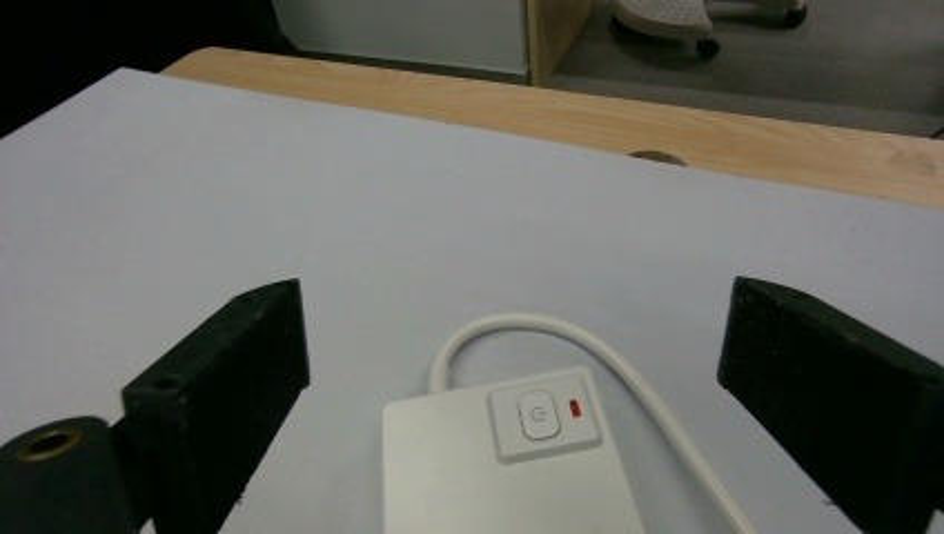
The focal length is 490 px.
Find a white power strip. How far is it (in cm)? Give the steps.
Pixel: (502, 466)
Edge pixels: (384, 450), (615, 450)
Size in the image = 615 - 384 = 231 px
True size: about 8.5 cm
Depth = focal length * true size / size in the image = 490 * 8.5 / 231 = 18.0 cm
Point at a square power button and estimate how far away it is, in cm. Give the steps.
Pixel: (546, 426)
Edge pixels: (494, 428), (592, 409)
Size in the image = sqrt((592 - 494)^2 + (428 - 409)^2) = 100 px
True size: about 3.7 cm
Depth = focal length * true size / size in the image = 490 * 3.7 / 100 = 18.1 cm
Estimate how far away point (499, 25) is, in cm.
141.4
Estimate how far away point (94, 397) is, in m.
0.244
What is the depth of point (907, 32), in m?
1.502
